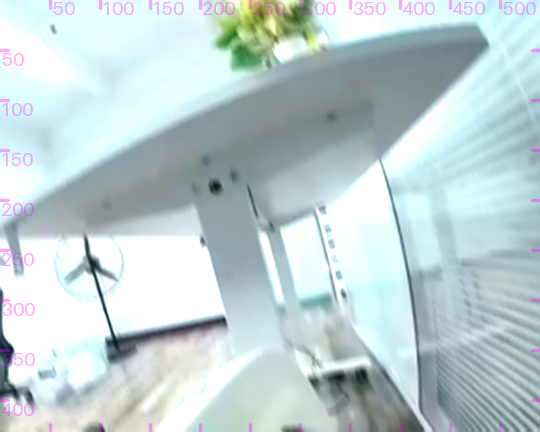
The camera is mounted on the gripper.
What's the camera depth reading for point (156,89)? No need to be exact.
approximately 3.0 metres

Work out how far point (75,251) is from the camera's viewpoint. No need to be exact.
approximately 2.3 metres

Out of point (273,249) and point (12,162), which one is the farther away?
point (12,162)

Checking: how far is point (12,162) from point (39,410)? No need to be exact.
approximately 2.8 metres

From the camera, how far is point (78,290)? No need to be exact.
approximately 2.2 metres

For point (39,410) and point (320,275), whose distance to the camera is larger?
point (320,275)

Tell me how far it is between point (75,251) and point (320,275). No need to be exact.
approximately 2.4 metres

